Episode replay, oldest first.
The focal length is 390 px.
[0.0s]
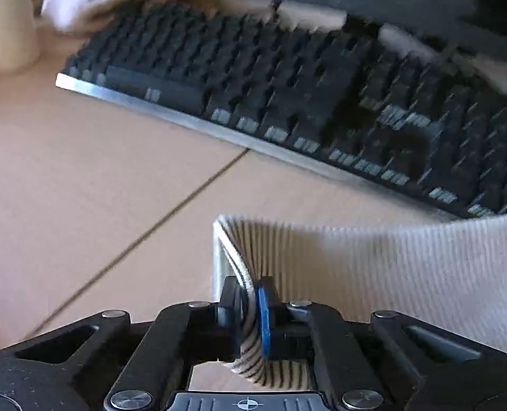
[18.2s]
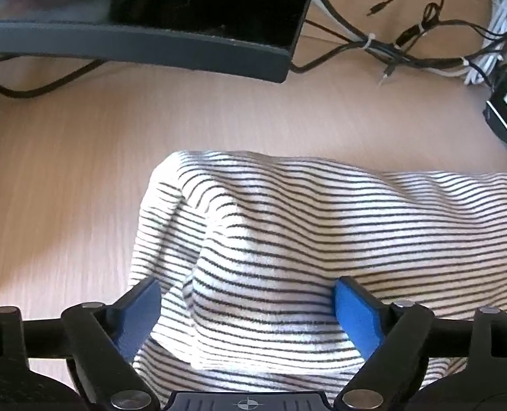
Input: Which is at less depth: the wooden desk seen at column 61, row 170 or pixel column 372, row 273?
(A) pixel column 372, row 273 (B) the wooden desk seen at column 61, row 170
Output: (A) pixel column 372, row 273
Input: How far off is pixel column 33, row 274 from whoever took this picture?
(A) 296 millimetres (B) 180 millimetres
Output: (B) 180 millimetres
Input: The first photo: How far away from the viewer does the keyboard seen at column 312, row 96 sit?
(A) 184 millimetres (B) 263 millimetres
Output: (B) 263 millimetres
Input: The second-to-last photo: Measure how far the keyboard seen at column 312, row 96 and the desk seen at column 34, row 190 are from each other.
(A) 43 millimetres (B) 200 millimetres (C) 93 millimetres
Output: (B) 200 millimetres
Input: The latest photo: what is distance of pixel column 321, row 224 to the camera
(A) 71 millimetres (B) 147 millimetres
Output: (B) 147 millimetres
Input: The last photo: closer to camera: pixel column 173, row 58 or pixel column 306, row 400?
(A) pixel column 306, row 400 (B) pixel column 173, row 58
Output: (A) pixel column 306, row 400
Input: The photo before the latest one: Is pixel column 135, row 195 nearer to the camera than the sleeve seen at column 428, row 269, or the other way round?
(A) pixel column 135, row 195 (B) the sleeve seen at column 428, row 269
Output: (B) the sleeve seen at column 428, row 269
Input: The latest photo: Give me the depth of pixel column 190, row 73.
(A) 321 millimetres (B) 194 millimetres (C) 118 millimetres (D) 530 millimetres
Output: (A) 321 millimetres
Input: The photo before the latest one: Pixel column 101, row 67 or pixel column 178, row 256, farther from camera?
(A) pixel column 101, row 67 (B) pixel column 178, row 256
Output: (A) pixel column 101, row 67
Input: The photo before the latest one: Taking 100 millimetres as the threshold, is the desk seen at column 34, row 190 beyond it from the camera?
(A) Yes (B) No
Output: (A) Yes
